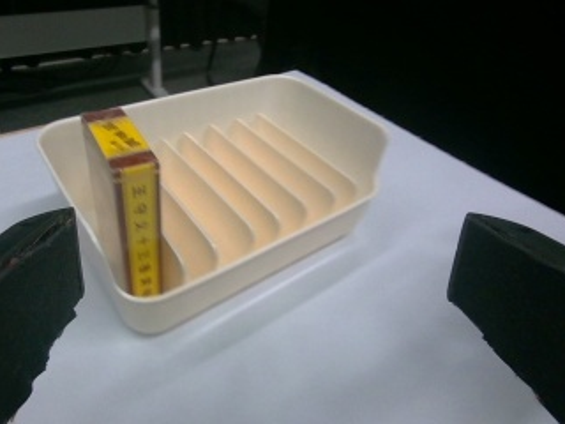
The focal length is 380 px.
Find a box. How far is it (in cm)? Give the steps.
Location: (267, 149)
Edges: (185, 94), (273, 271)
Apparent span = √((273 − 185)² + (271 − 94)²) = 198 px
Real span ≈ 16.0 cm
Depth = focal length × real span / apparent span = 380 × 16.0 / 198 = 30.7 cm
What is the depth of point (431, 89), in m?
0.971
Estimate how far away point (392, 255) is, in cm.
32.7
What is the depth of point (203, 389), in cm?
22.9
